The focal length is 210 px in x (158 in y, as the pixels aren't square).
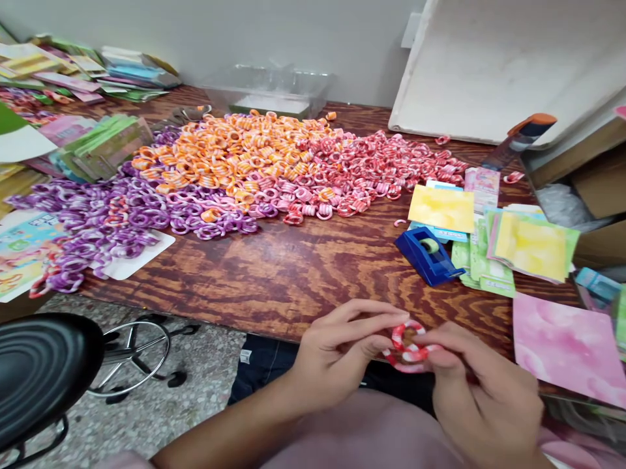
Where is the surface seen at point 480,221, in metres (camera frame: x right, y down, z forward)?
(0.411, -0.041, 0.476)

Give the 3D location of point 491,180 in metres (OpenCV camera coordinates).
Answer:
(0.553, -0.223, 0.603)

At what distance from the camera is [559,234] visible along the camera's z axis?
432mm

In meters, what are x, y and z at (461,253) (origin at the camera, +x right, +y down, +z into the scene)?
(0.333, 0.058, 0.438)

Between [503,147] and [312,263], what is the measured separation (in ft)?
2.420

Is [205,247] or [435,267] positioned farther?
[205,247]

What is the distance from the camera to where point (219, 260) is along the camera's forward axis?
473mm

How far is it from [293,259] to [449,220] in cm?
39.2

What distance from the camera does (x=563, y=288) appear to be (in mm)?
410

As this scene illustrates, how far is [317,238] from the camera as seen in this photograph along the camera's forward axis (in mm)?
500

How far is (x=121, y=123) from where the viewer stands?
577 mm

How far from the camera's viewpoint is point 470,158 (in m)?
0.693

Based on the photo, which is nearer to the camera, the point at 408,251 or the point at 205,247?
the point at 408,251

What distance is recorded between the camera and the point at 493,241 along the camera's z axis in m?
0.422

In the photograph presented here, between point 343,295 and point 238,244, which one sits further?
point 238,244

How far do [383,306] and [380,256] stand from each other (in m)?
0.285

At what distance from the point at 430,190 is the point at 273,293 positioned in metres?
0.527

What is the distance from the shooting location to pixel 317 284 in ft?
1.407

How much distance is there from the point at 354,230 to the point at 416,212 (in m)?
0.163

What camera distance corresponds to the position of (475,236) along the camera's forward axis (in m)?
0.451

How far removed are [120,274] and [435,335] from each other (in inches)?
23.08
